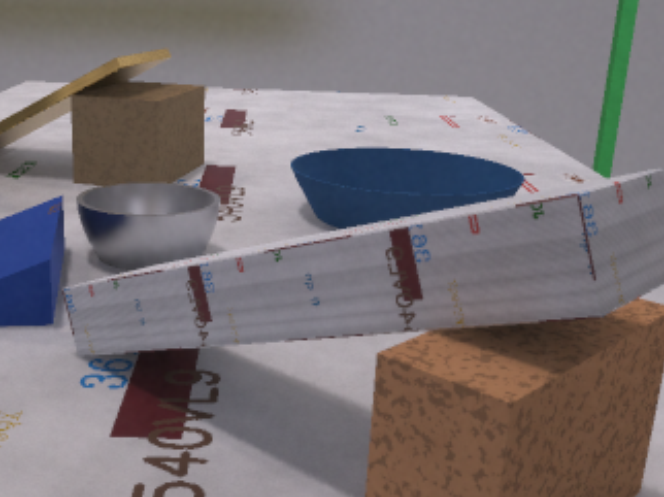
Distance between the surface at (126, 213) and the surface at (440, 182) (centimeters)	21.8
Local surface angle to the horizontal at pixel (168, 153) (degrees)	90
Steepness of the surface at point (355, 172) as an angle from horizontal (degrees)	60
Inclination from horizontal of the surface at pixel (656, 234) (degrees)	69
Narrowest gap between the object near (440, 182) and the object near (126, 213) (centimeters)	6.6
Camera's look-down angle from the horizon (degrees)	16
